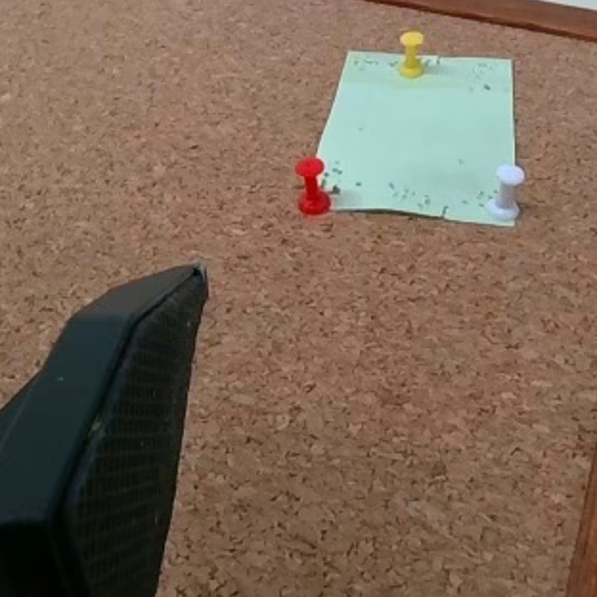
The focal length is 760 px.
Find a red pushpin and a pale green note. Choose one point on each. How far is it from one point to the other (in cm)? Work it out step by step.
Red pushpin: at (314, 186), depth: about 17.5 cm
Pale green note: at (421, 134), depth: about 20.0 cm
Difference in the image plane: about 3.1 cm
Depth difference = 20.0 - 17.5 = 2.5 cm
Straight-line distance = sqrt(difference in the image plane^2 + depth difference^2) = sqrt(3.1^2 + 2.5^2) = 4.0 cm
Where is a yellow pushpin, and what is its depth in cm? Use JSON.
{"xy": [412, 50], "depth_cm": 22.1}
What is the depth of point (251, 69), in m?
0.228
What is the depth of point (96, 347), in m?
0.073
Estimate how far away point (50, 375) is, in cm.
6.9
